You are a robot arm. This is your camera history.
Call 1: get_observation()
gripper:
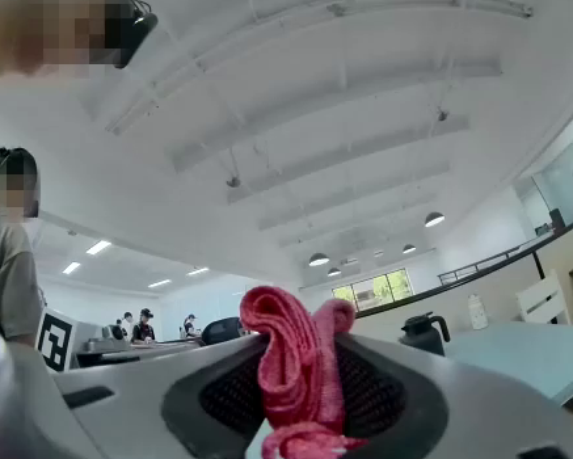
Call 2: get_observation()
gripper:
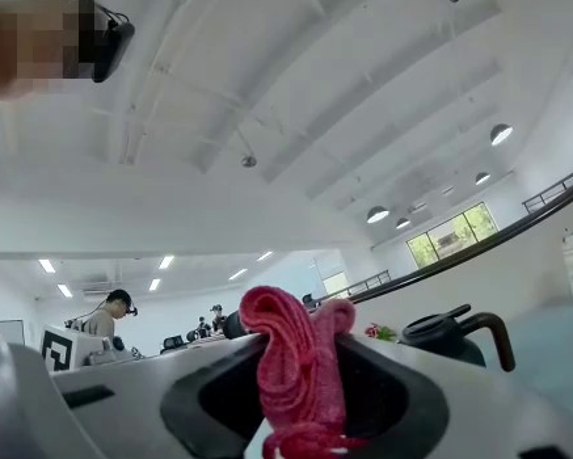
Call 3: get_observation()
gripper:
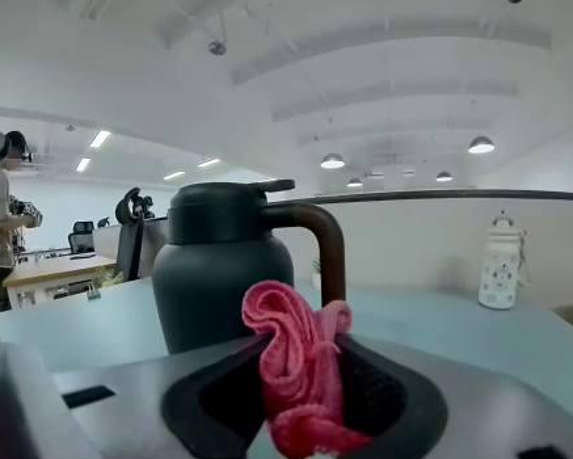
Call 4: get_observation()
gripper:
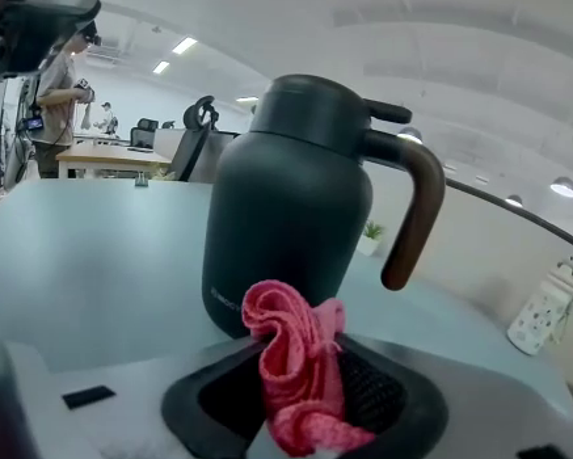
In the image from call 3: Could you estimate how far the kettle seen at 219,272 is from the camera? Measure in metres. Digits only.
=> 0.13
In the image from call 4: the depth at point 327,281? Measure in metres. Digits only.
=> 0.14
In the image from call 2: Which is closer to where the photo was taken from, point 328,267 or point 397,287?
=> point 397,287
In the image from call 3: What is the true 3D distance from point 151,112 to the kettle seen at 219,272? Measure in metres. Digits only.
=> 3.30
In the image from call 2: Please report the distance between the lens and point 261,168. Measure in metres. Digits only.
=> 3.77
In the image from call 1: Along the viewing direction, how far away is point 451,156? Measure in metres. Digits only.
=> 3.84
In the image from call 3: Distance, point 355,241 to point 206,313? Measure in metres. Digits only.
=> 0.44
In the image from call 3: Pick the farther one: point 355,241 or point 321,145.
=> point 321,145
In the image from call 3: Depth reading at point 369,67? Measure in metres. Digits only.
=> 2.73
